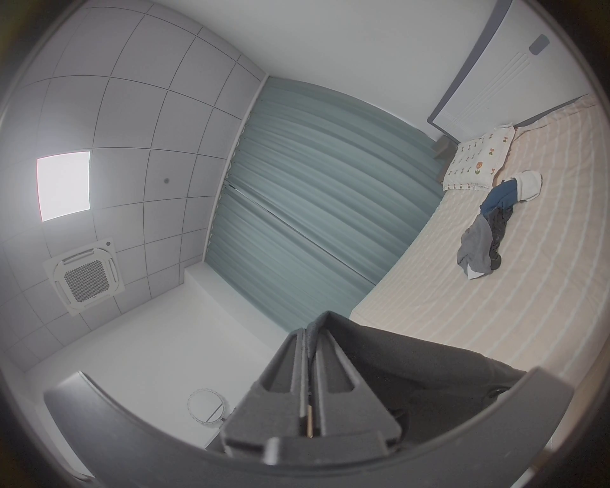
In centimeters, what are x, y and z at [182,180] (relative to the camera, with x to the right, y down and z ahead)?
(-152.5, -80.2, 169.5)

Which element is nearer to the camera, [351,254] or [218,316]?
[351,254]

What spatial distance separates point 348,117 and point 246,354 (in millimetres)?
3567

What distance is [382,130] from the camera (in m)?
1.409

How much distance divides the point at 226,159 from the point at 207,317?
260.0cm

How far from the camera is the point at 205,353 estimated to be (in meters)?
2.009

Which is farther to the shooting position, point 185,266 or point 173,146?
point 185,266

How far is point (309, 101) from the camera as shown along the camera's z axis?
1.569m

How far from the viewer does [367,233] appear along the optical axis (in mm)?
1750

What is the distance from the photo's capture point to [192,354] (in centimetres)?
188.9

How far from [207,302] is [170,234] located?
4.339 feet

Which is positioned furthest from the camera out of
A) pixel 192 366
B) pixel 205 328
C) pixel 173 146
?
pixel 205 328

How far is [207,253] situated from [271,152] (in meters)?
2.201

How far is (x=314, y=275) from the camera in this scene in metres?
2.140

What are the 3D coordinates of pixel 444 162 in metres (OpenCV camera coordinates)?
(1.464, -0.856, 1.272)

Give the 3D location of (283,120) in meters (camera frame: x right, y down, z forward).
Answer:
(-0.262, -1.545, 1.741)

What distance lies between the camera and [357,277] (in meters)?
1.920

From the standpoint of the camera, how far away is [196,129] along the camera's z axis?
142.1cm

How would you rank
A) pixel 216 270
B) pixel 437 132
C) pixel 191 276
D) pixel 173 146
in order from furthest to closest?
pixel 216 270 > pixel 191 276 > pixel 173 146 > pixel 437 132

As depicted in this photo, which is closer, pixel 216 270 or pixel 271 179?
pixel 271 179

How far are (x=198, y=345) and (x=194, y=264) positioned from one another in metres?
1.464

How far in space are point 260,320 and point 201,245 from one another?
171.0 cm

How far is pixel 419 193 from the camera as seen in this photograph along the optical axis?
1437mm
